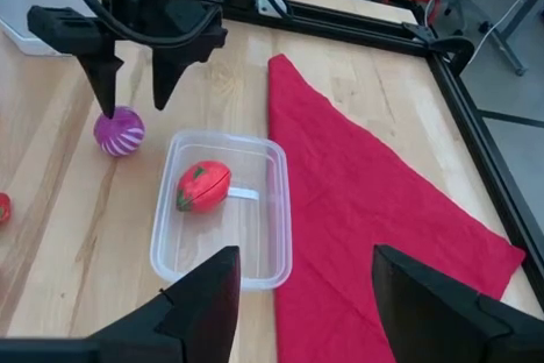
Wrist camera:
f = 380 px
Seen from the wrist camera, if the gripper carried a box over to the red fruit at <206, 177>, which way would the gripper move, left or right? Left
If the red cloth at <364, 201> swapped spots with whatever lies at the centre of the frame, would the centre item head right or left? Right
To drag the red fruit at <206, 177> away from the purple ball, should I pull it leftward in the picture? No
